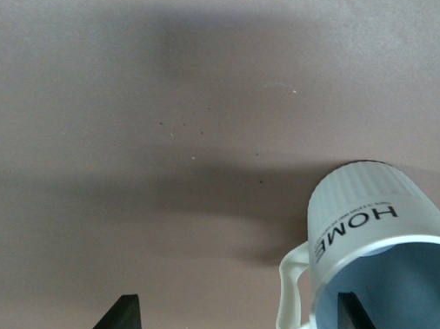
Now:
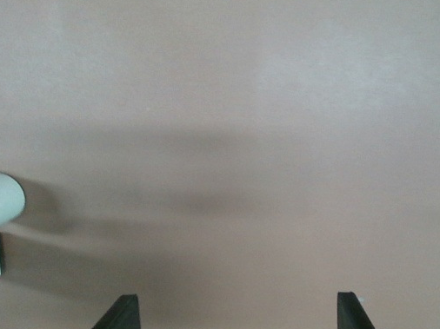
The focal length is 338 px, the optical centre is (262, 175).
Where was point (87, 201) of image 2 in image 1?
out of view
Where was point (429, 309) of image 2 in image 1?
out of view
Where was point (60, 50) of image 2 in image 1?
out of view
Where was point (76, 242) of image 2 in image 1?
out of view
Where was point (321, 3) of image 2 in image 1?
out of view
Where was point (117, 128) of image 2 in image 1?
out of view
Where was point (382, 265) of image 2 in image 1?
out of view
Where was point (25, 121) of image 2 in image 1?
out of view
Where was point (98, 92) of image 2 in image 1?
out of view
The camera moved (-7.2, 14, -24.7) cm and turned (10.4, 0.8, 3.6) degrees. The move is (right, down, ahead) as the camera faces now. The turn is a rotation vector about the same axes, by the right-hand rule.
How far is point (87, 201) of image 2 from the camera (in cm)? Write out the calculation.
Same point in image 1: out of view, so can't triangulate
Depth ≈ 52.0 cm
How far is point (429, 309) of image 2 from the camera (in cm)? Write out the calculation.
Same point in image 1: out of view, so can't triangulate
Depth ≈ 52.7 cm
